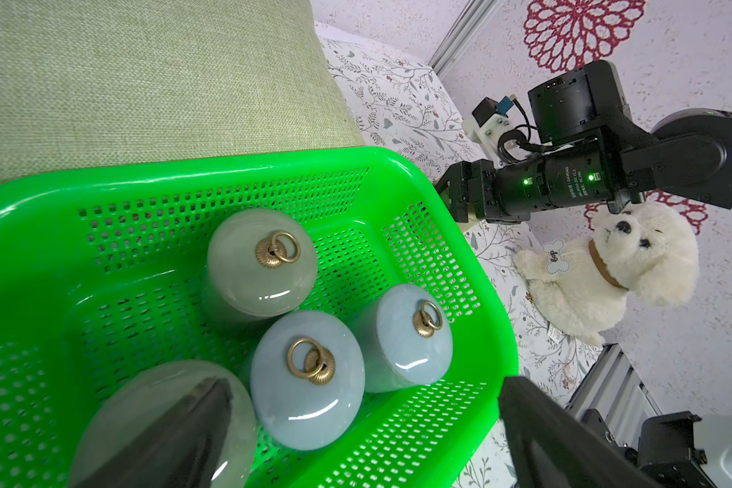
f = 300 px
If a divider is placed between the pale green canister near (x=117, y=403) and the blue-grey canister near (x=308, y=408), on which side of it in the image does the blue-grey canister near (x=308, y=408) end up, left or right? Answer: right
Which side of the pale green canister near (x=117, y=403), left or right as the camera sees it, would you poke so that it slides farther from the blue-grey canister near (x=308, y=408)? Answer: right
